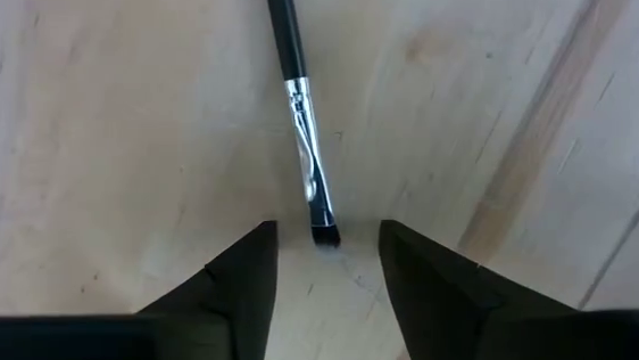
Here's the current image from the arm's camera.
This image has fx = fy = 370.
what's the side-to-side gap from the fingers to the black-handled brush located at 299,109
1.2cm left

